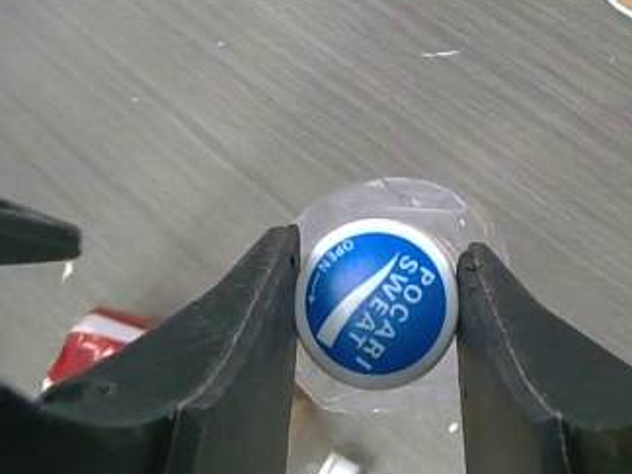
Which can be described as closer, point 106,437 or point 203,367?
point 106,437

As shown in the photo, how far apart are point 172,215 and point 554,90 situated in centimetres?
26.8

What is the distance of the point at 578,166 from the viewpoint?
465mm

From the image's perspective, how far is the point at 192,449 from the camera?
70 millimetres

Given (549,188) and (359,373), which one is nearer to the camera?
(359,373)

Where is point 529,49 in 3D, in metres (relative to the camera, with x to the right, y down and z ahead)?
(0.142, -0.124, 0.487)

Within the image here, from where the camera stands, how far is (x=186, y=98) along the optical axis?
0.544 metres

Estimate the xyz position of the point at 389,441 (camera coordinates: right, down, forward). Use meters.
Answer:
(0.044, 0.121, 0.465)

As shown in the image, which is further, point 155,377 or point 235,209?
point 235,209

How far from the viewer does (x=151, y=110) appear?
55.0cm

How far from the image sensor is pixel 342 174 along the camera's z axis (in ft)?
1.653

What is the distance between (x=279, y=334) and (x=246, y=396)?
0.025 m

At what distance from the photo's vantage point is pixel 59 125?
0.566 m

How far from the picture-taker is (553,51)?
48.2cm

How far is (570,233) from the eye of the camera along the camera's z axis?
459 mm

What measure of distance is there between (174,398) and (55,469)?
0.023m

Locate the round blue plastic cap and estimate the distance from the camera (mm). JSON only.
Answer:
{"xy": [377, 303], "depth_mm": 133}

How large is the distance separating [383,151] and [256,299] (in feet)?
1.311
